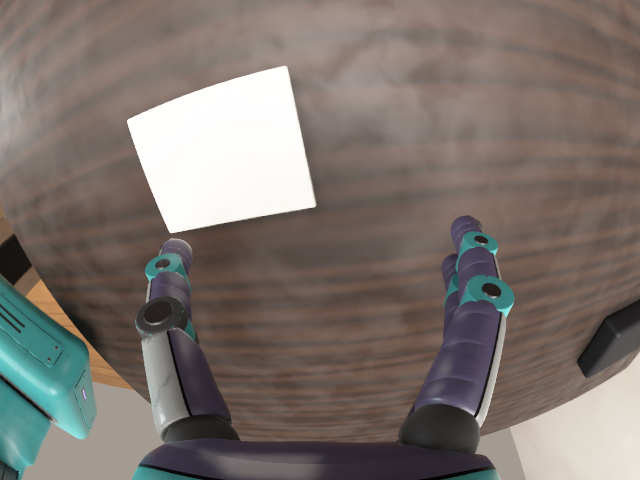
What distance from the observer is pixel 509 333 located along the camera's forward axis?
9.23 inches

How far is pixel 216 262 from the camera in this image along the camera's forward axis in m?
0.188

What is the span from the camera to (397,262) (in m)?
0.186

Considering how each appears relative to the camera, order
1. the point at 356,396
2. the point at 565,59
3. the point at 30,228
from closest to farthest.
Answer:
the point at 565,59, the point at 30,228, the point at 356,396

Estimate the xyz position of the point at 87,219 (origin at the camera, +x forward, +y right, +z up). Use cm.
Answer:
(17.0, -18.0, 1.6)

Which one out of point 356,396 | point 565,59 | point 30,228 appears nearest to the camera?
point 565,59

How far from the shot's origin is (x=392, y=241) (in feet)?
0.583

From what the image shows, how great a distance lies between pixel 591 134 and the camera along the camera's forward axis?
12.8cm

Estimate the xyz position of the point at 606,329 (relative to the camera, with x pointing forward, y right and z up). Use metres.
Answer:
(0.229, 0.381, -0.119)

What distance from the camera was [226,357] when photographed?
0.817ft

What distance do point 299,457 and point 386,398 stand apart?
1.014 feet

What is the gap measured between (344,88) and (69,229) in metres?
0.236

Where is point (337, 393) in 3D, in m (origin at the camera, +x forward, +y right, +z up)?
(0.283, 0.019, -0.169)

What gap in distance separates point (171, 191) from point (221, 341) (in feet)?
0.474

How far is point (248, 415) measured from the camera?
326 mm

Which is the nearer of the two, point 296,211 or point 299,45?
point 299,45

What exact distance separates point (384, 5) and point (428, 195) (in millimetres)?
110

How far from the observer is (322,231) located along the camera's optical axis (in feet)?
0.572

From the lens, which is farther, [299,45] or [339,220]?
[339,220]

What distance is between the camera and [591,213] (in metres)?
0.161

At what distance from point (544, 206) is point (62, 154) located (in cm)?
35.1

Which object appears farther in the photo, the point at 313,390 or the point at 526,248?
the point at 313,390

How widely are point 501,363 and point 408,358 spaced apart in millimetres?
133
